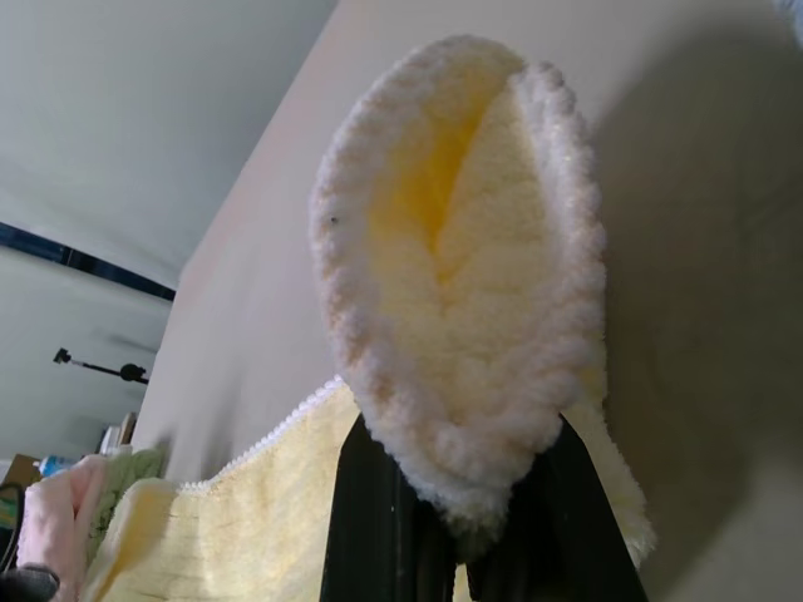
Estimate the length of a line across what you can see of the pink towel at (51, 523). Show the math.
Physical size ≈ 5.5 cm
Opposite edges: (24, 517), (88, 531)
Size in pixels = sqrt((88 - 24)^2 + (531 - 517)^2) = 66 px
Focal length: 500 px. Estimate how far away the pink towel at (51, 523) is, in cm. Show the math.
Distance from the camera = focal length * physical size / size in pixels = 500 * 5.5 / 66 = 41.7 cm
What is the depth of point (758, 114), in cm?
11.6
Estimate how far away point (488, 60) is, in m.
0.106
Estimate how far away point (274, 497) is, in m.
0.247
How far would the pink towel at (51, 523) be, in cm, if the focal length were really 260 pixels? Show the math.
Distance from the camera = focal length * physical size / size in pixels = 260 * 5.5 / 66 = 21.7 cm
